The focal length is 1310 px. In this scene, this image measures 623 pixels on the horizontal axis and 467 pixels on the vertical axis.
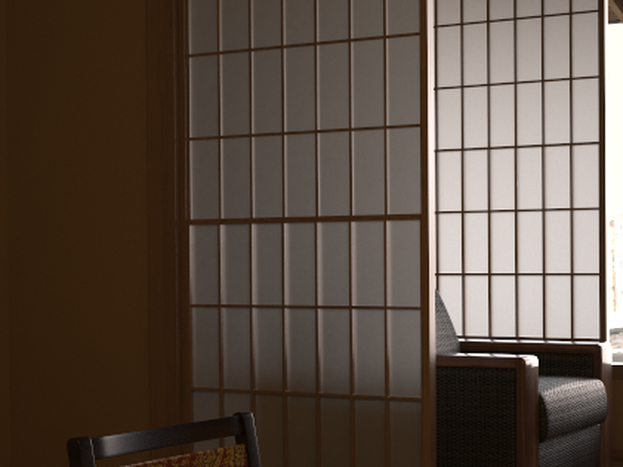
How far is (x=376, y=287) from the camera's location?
788 centimetres

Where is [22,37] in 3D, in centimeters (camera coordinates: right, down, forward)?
(-108, -74, 511)

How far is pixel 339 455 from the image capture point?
7.36m

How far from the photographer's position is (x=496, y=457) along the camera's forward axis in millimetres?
4406

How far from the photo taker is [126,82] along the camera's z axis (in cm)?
484

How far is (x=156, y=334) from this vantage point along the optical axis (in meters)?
4.74

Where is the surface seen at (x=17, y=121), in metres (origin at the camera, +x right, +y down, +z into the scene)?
(-1.11, -0.42, 5.13)

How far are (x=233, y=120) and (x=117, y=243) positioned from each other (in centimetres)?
365

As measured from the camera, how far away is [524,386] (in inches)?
172

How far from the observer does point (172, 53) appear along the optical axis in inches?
186

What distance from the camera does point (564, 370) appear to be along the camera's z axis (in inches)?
199

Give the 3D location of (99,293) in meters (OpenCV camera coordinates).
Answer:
(-0.77, 0.22, 4.90)

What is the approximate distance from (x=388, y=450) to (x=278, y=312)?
11.8ft

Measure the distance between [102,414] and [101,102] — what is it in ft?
3.74

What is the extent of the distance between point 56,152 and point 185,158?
584 millimetres

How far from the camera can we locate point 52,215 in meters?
5.02
